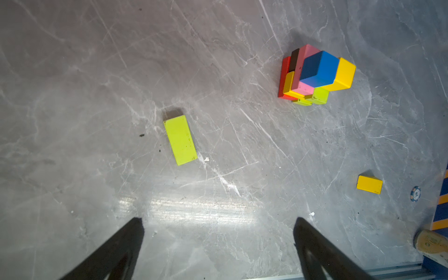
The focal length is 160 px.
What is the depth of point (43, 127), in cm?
18.3
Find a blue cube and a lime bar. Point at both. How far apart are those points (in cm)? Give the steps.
Blue cube: at (319, 69), depth ≈ 19.5 cm
Lime bar: at (176, 124), depth ≈ 21.1 cm
Gap across the image ≈ 19.3 cm
Depth gap = 21.1 - 19.5 = 1.6 cm
Straight-line distance = √(gap across the image² + depth gap²) = √(19.3² + 1.6²) = 19.4 cm
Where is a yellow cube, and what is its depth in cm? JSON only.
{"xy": [369, 183], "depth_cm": 33.7}
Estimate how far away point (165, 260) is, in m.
0.24
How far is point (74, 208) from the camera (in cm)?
20.0
